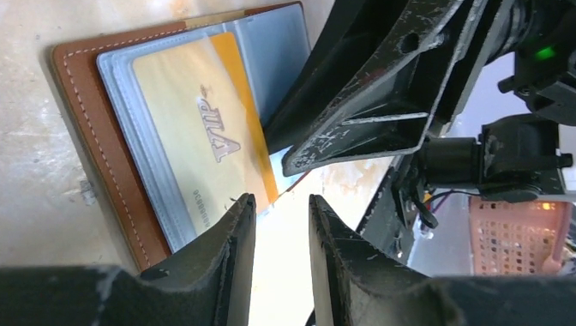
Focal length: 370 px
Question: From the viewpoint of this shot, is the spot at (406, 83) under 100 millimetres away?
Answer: no

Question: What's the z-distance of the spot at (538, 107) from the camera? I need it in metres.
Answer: 0.253 metres

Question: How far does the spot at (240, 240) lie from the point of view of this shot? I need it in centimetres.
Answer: 9.8 centimetres

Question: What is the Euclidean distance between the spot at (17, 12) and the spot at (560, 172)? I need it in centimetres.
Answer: 41.9 centimetres

